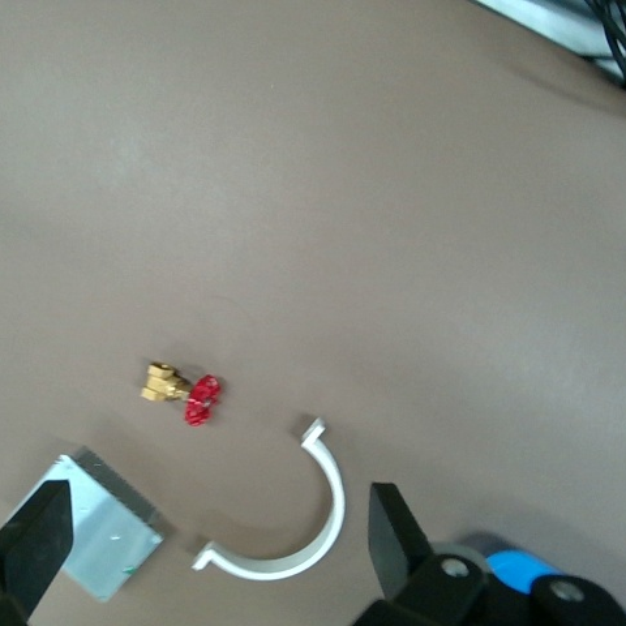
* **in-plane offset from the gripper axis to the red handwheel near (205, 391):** left: 3 cm, down: 3 cm
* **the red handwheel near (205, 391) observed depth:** 48 cm
